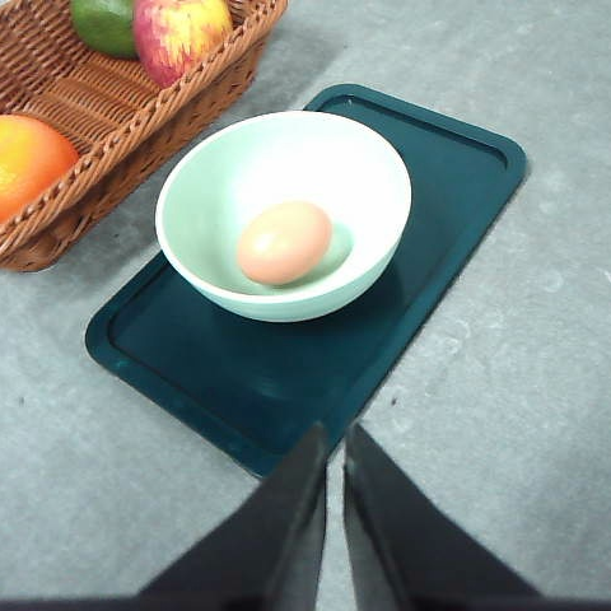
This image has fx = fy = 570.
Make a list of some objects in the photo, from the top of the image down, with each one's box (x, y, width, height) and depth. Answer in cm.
red yellow apple: [132, 0, 101, 88], 38.3 cm
green avocado: [70, 0, 67, 59], 43.3 cm
dark green tray: [85, 85, 441, 391], 30.9 cm
light green bowl: [155, 111, 256, 211], 34.1 cm
brown egg: [237, 201, 95, 84], 31.7 cm

